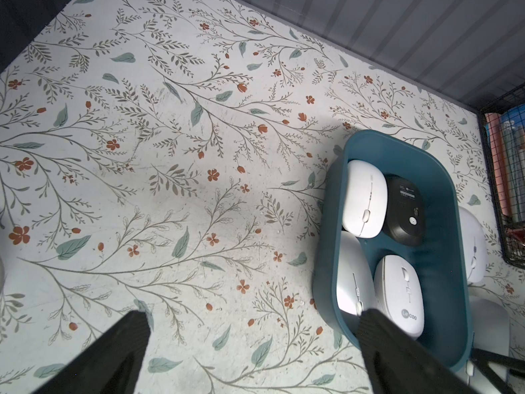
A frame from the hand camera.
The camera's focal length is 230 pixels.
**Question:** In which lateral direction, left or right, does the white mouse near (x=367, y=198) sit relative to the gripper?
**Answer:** Right

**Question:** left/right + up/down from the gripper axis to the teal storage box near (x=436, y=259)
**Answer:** Right 238 millimeters; down 113 millimeters

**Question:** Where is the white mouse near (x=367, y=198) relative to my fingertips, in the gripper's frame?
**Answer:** Right 156 millimeters; down 53 millimeters; forward 202 millimeters

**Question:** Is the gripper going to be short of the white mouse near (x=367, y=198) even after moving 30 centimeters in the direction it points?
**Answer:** No

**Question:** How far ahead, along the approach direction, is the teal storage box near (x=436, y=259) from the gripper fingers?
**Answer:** About 158 millimeters

